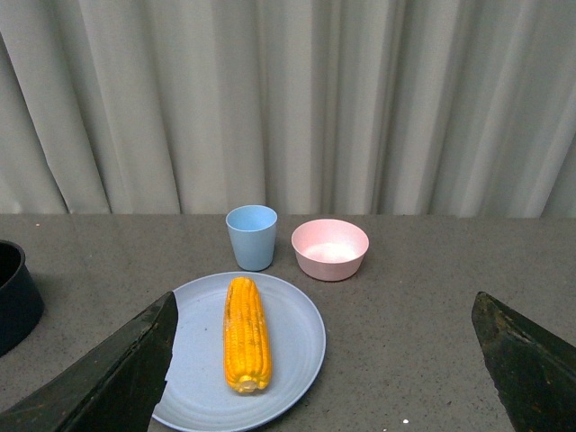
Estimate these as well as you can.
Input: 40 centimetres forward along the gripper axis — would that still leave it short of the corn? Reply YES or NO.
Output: NO
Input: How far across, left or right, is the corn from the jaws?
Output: 5.2 centimetres left
